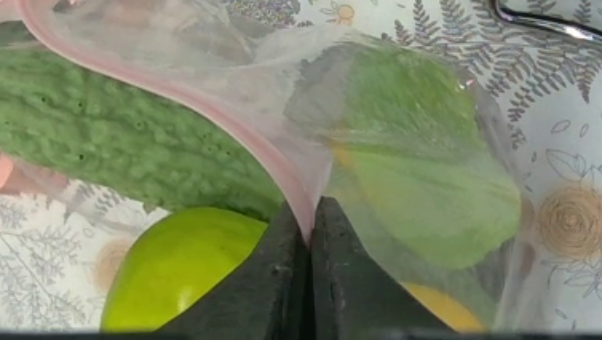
Can you tell how far the spot at pixel (575, 257) is from the camera?
Answer: About 401 millimetres
Can you tell how far the spot at pixel (141, 213) is from the camera?
Answer: About 472 millimetres
Can you tell how far the spot at pixel (580, 130) is from the camera?
Answer: About 410 millimetres
Can you tell how far the spot at pixel (40, 254) is from the camera?
Answer: About 486 millimetres
Can you tell how far the spot at pixel (154, 307) is from the camera?
Answer: About 215 millimetres
Can you tell how far the spot at pixel (285, 320) is from the camera?
Answer: About 87 millimetres
